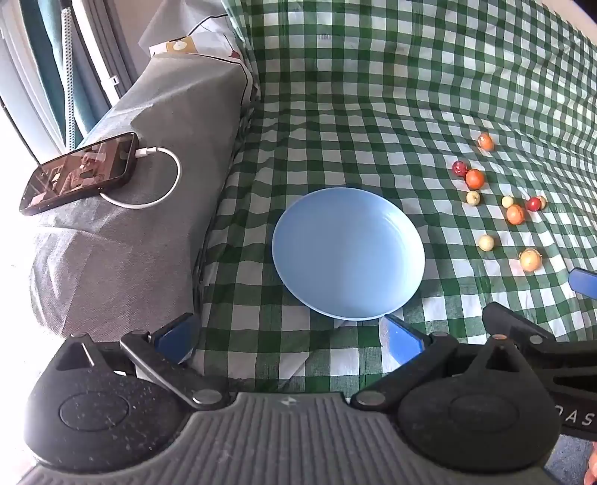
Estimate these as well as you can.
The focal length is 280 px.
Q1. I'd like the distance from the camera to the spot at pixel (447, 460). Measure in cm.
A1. approx. 3.5 cm

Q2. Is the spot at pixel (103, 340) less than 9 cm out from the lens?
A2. no

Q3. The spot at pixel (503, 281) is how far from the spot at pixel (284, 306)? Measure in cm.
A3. approx. 32.7 cm

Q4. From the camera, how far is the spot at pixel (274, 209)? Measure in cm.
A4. approx. 39.8 cm

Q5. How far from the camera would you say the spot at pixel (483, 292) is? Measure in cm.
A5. approx. 31.6 cm

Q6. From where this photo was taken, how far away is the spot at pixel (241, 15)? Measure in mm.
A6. approx. 415 mm

